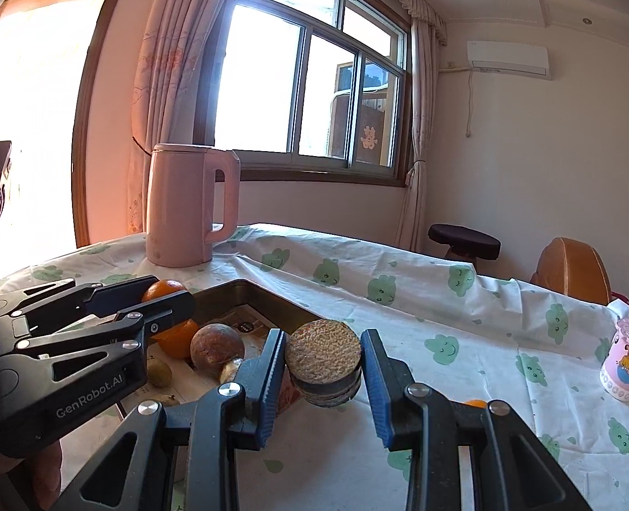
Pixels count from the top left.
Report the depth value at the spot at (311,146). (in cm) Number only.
166.2
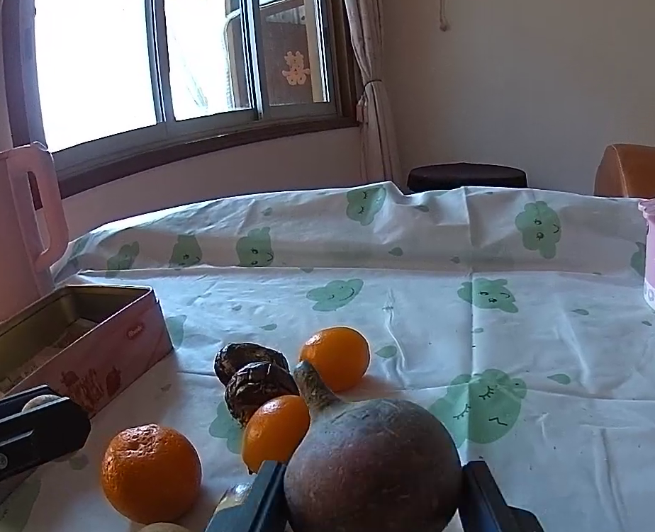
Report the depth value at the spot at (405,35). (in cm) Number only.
236.6
